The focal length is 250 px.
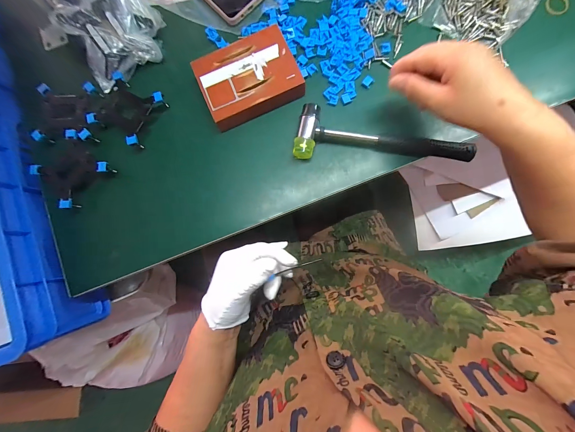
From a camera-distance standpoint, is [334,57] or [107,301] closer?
[334,57]

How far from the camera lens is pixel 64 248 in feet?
1.242

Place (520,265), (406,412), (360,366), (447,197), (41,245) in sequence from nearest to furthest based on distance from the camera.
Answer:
(406,412)
(360,366)
(520,265)
(41,245)
(447,197)

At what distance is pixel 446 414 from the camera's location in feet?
0.505

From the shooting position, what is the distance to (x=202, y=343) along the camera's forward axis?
0.988 feet

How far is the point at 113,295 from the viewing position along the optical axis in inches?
17.09

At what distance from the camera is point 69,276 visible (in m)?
0.371

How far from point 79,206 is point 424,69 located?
49.9 cm

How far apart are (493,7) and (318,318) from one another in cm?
50.3

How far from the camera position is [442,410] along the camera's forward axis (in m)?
0.157

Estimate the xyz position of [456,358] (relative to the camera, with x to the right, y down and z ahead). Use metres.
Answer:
(0.129, 0.109, 0.188)

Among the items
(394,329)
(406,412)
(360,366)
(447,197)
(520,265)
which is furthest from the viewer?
(447,197)

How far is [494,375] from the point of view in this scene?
0.552 ft

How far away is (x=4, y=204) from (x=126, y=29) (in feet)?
0.999

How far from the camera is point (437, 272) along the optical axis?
106.0 cm

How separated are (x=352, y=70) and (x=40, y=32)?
1.743 ft

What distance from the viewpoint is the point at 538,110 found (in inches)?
8.99

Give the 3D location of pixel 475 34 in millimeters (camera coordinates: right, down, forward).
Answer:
(276, -266, 361)

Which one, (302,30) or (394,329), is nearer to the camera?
(394,329)

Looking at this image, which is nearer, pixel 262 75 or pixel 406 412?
pixel 406 412

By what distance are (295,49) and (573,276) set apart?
43.6 cm

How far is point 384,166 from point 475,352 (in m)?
0.241

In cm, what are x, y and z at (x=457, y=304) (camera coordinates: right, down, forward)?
(14.7, 7.6, 21.3)
